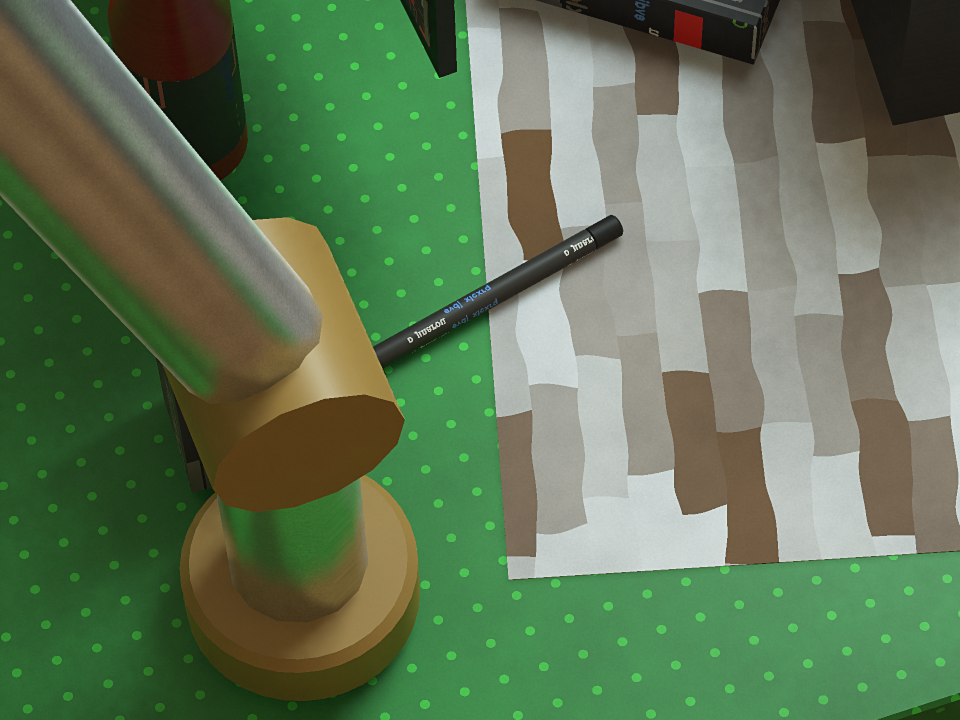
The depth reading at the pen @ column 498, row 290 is 1.53 meters.
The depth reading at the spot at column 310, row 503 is 1.34 meters.
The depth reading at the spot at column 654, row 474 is 1.49 meters.
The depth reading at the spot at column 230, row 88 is 1.52 meters.
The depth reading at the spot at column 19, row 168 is 1.09 meters.
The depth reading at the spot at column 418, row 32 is 1.48 meters.
